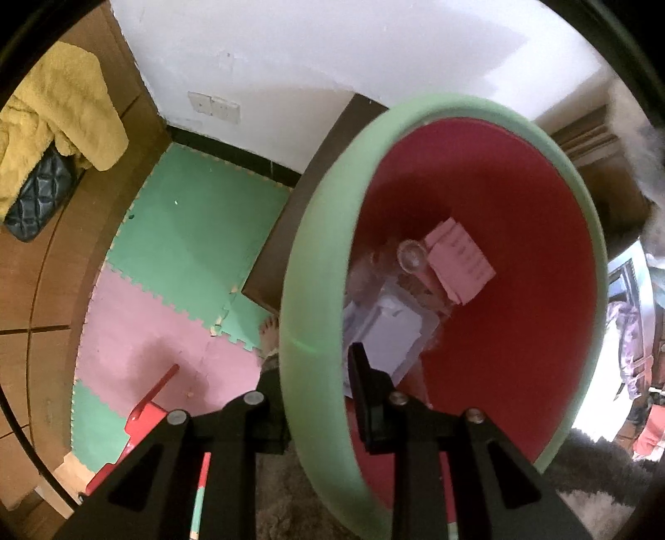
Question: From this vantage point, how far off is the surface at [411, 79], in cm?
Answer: About 26.0 cm.

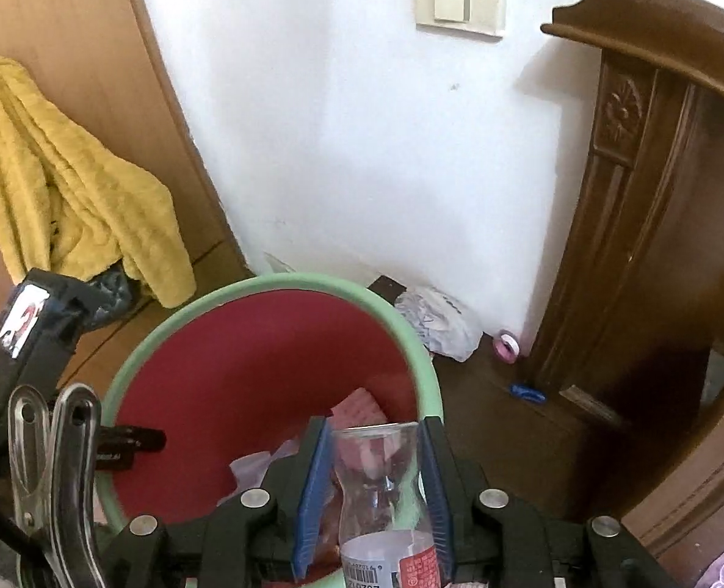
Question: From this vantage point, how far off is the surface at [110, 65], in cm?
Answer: About 59.3 cm.

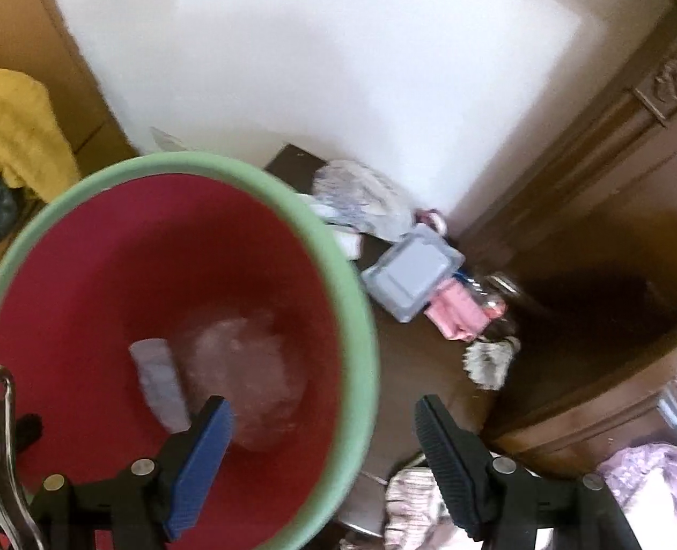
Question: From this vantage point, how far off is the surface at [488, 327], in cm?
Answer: About 41.7 cm.

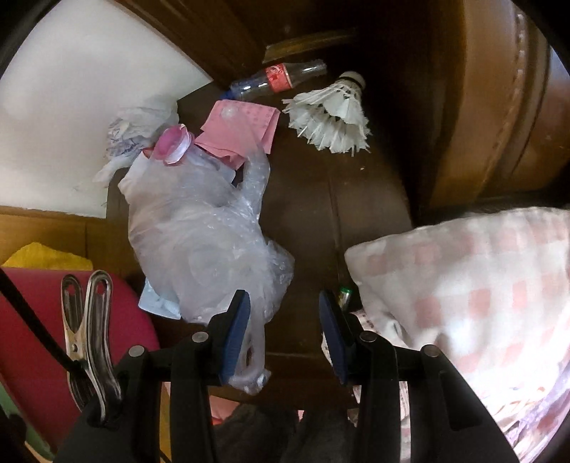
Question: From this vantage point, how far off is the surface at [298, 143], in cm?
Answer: About 17.9 cm.

